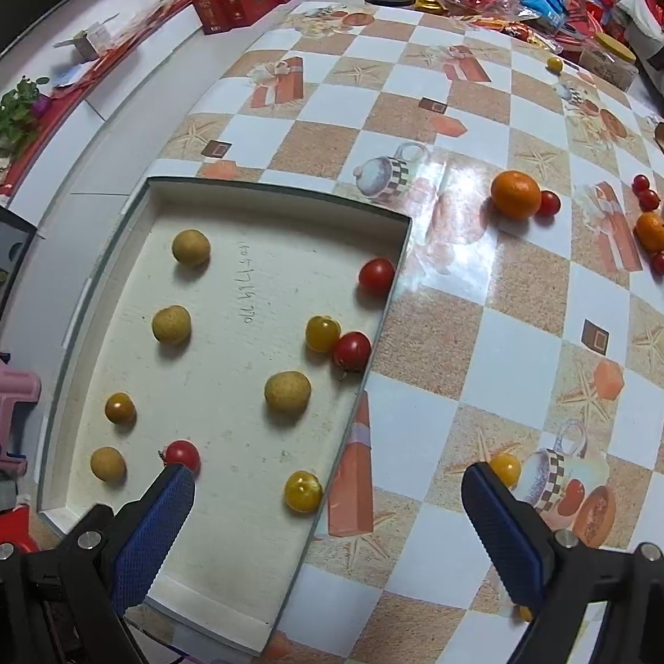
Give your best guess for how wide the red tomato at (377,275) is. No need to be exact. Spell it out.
two centimetres
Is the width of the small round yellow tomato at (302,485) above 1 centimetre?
yep
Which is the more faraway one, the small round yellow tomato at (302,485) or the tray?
the tray
